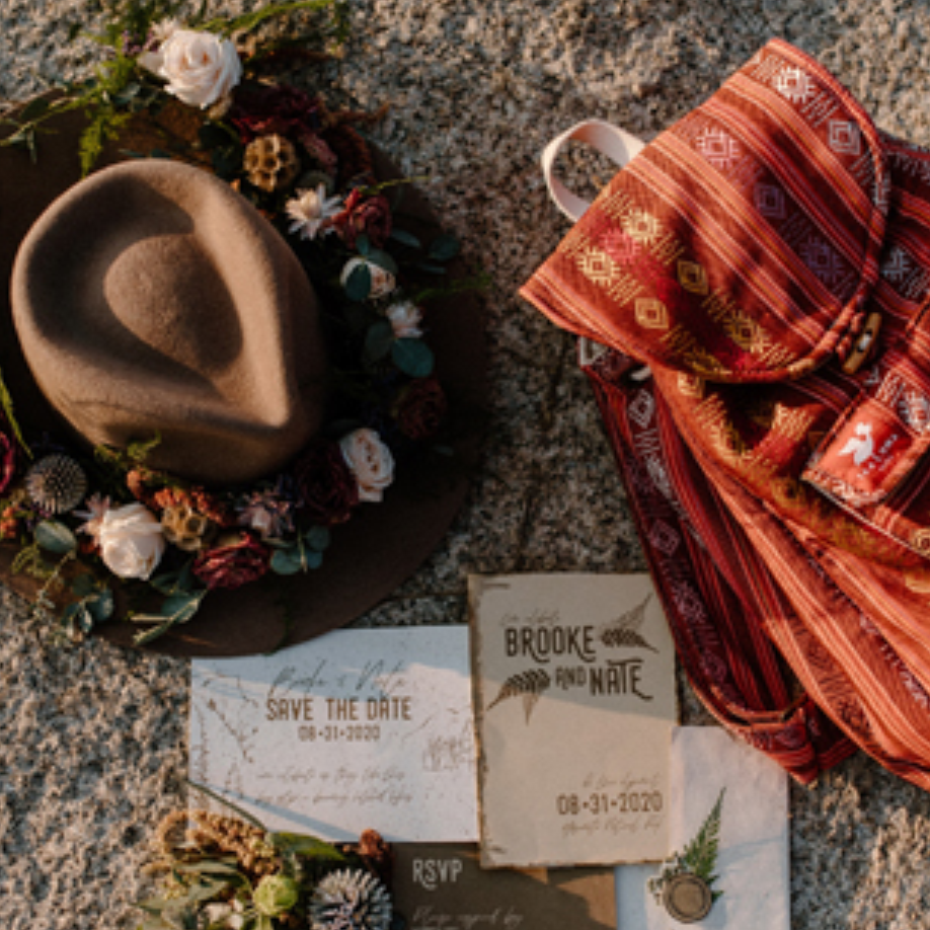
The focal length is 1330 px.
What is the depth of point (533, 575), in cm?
89.0
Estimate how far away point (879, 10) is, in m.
0.919
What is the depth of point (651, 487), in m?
0.872
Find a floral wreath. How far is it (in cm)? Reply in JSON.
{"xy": [120, 487], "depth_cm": 82.5}
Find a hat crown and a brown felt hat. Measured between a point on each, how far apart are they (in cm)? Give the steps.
Hat crown: at (171, 323), depth ≈ 75.9 cm
Brown felt hat: at (199, 357), depth ≈ 76.5 cm
Gap in the image plane ≈ 2.3 cm
Depth gap = 76.5 - 75.9 = 0.6 cm
Distance = √(gap in the image plane² + depth gap²) = √(2.3² + 0.6²) = 2.4 cm
